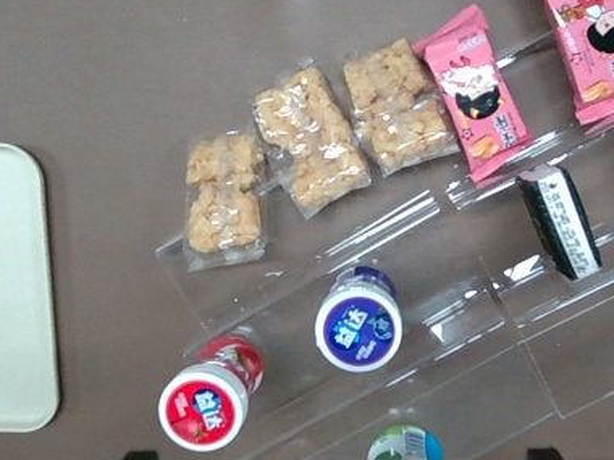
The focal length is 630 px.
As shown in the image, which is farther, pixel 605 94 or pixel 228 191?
pixel 228 191

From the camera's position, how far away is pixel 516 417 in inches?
21.88

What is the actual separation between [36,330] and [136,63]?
261mm

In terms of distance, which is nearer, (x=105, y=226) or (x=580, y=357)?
(x=580, y=357)

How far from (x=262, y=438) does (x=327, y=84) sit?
1.080ft

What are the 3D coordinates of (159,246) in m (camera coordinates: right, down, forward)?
(-0.131, 0.015, 0.581)

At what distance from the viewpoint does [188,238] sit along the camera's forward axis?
52.5cm

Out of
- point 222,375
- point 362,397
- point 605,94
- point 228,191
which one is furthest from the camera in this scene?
point 362,397

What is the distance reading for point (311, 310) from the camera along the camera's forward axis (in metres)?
0.568

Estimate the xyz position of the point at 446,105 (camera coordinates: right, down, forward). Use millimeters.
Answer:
(110, -98, 483)

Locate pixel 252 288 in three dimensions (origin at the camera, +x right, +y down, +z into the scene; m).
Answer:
(-0.047, 0.053, 0.573)

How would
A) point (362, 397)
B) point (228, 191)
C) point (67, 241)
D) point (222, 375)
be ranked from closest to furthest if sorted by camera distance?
point (222, 375), point (228, 191), point (362, 397), point (67, 241)

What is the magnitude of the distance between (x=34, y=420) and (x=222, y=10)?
41.6 cm

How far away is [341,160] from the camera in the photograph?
19.58 inches

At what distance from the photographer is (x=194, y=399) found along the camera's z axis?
41.1 centimetres

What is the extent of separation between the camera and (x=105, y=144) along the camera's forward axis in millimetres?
575

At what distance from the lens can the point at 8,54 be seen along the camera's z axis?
0.576 meters

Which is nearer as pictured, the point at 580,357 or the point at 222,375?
the point at 222,375

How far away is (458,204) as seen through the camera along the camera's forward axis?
0.532m

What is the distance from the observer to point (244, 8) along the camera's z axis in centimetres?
54.1

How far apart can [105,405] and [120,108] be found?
27.6cm

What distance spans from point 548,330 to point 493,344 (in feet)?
0.168

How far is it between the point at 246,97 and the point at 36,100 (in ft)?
0.608
